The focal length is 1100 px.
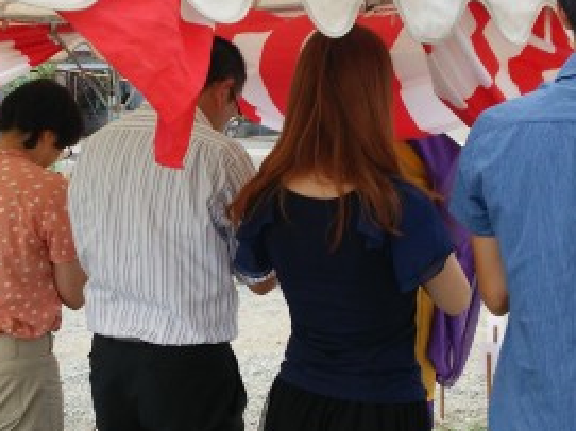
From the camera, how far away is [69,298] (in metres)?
2.88

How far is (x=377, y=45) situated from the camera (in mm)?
2314

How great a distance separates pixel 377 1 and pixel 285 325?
3782mm

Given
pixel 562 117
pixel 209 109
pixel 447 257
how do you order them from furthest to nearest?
1. pixel 209 109
2. pixel 447 257
3. pixel 562 117

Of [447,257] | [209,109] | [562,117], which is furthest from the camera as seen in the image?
[209,109]

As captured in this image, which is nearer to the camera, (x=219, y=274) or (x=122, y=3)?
(x=122, y=3)

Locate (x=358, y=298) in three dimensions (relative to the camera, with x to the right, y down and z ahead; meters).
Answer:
(0.14, 0.17, 2.25)

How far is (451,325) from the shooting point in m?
3.04

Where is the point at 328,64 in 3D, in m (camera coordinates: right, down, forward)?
(0.08, -0.31, 2.28)

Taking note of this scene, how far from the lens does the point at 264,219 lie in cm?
232

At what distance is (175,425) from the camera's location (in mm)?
2524

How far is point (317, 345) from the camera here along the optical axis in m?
2.35

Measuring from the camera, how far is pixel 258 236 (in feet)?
7.76

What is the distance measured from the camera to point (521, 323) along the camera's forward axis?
73.3 inches

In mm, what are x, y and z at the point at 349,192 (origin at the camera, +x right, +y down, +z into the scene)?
(122, -46, 2201)

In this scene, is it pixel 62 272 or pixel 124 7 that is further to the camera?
pixel 62 272

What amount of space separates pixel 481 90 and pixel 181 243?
1154mm

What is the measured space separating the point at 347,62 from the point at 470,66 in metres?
0.98

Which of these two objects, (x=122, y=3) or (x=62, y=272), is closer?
(x=122, y=3)

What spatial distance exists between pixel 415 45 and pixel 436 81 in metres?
0.18

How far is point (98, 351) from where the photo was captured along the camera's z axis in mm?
2605

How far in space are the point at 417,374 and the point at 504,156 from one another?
2.34 ft

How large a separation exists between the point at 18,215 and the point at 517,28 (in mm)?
1334
